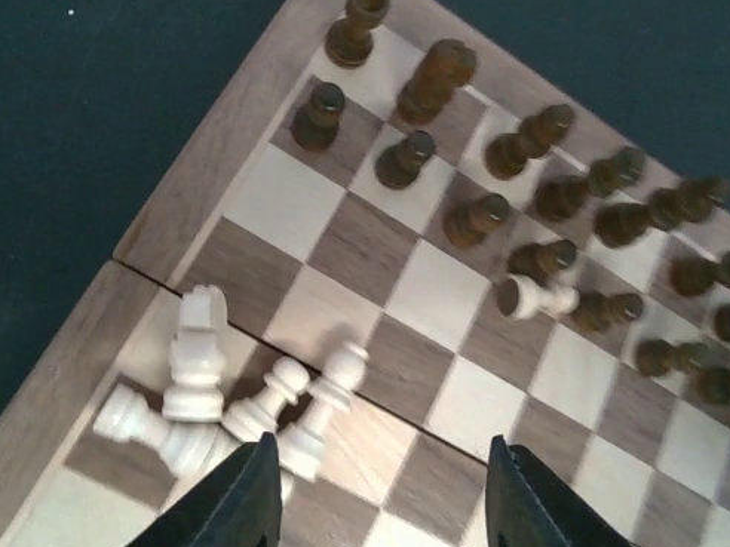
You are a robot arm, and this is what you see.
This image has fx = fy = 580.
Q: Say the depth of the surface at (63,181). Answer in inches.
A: ~7.9 in
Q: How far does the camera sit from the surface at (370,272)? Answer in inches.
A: ~7.8 in
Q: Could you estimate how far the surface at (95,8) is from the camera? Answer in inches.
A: ~8.3 in
